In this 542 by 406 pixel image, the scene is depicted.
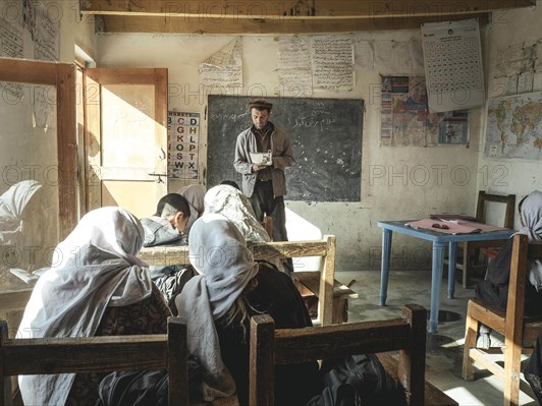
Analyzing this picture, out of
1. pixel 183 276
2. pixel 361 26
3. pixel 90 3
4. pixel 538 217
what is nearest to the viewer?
pixel 183 276

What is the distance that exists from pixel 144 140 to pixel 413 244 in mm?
3201

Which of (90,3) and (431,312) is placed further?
(90,3)

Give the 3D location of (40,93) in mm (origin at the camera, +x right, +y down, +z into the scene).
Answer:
(-1096, -523, 2338)

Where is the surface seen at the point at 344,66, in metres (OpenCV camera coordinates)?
(0.81, -1.50, 5.44)

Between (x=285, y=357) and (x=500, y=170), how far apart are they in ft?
16.3

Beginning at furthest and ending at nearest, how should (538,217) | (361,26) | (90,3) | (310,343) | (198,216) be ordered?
(361,26)
(90,3)
(198,216)
(538,217)
(310,343)

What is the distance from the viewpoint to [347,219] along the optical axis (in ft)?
18.4

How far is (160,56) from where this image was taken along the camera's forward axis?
527 centimetres

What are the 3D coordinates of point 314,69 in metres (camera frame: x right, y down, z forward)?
(0.47, -1.46, 5.43)

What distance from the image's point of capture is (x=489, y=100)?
5409mm

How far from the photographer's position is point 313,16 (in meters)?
4.56

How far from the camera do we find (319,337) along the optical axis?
3.46ft

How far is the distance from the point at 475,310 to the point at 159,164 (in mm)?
3256

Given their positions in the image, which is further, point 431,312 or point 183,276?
point 431,312

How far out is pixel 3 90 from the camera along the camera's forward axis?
2253 mm

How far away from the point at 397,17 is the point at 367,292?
9.66 feet

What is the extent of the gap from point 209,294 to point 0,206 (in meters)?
1.26

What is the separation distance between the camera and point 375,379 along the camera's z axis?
1.23 meters

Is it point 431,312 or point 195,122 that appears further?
point 195,122

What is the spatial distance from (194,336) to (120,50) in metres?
4.41

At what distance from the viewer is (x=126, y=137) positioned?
495 cm

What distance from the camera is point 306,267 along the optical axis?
3.34 meters
